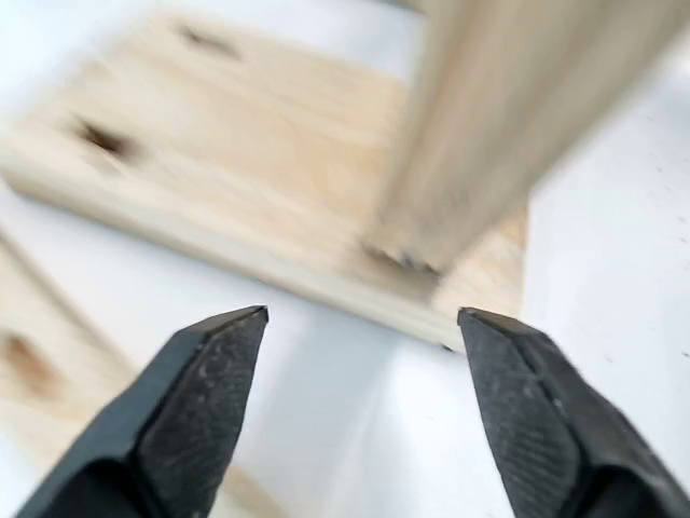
**camera to pixel (341, 336) distance pls**
~0.150 m

**Judging from the image, how far is pixel (135, 56) from pixel (405, 418)?**
~0.241 m

**If I'm looking through this camera, how far away is pixel (312, 196)?**
~0.153 m

**What is the Euclidean distance between pixel (312, 196) and pixel (54, 375)?**
~0.117 m

**depth from camera for pixel (49, 113)**
~0.157 m

**depth from camera for pixel (54, 375)**
~0.110 m

